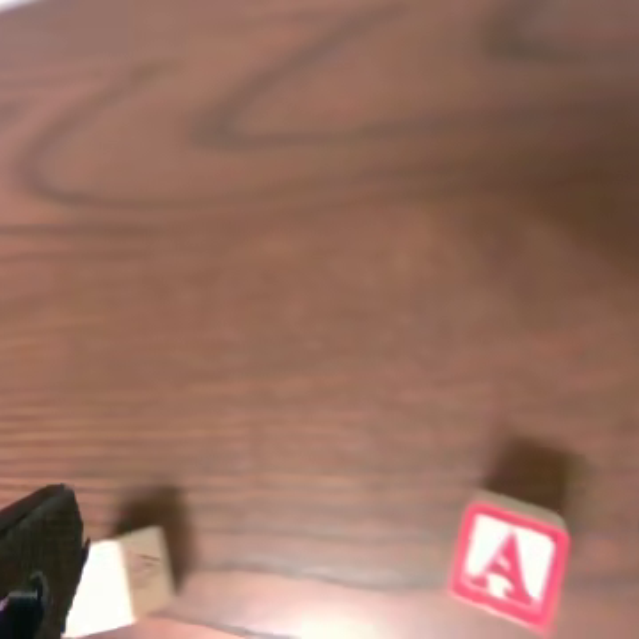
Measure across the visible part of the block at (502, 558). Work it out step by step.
Physical span ≈ 3.1 cm
Edge pixels: (457, 544), (561, 576)
Span in the image = sqrt((561 - 457)^2 + (576 - 544)^2) = 109 px
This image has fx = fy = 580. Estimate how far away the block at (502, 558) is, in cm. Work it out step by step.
Depth = focal length * physical span / span in the image = 580 * 3.1 / 109 = 16.5 cm
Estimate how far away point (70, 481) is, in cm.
26.0
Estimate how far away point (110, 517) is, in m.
0.252
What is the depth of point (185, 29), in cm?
27.9
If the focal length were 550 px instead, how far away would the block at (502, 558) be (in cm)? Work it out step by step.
Depth = focal length * physical span / span in the image = 550 * 3.1 / 109 = 15.6 cm
